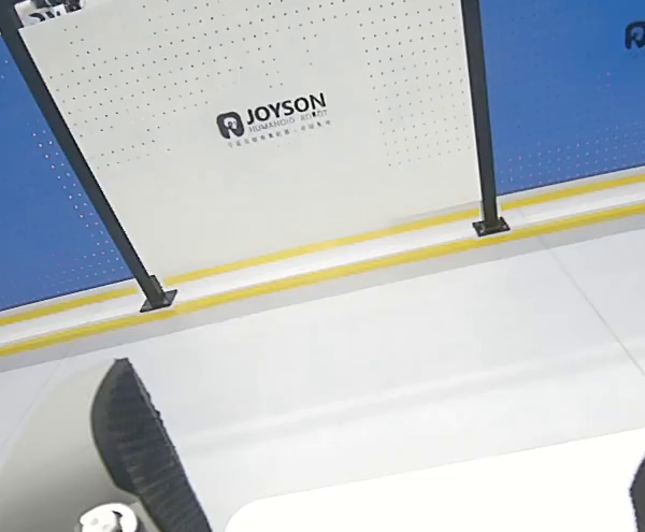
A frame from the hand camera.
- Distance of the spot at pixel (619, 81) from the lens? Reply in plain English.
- Seen from the camera, the spot at pixel (619, 81) lies at a depth of 192.8 centimetres.
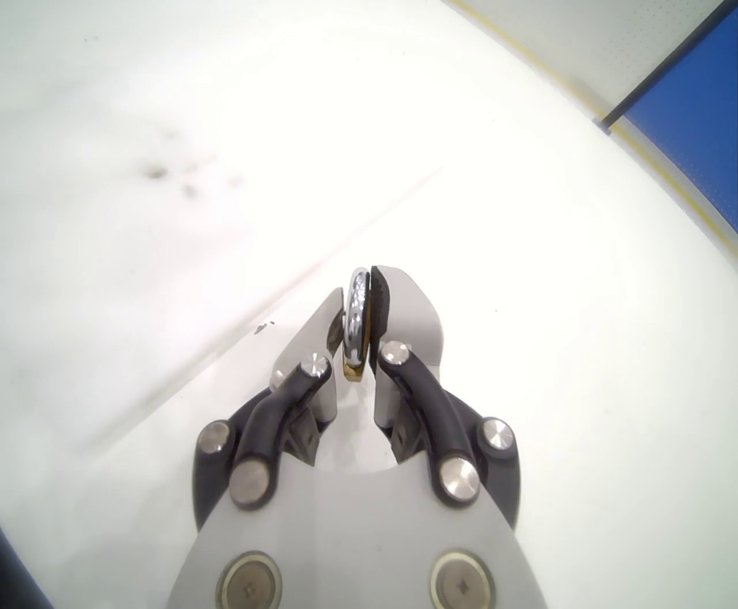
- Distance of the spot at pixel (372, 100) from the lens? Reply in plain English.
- Seen from the camera, the spot at pixel (372, 100) lies at a depth of 24.3 centimetres.
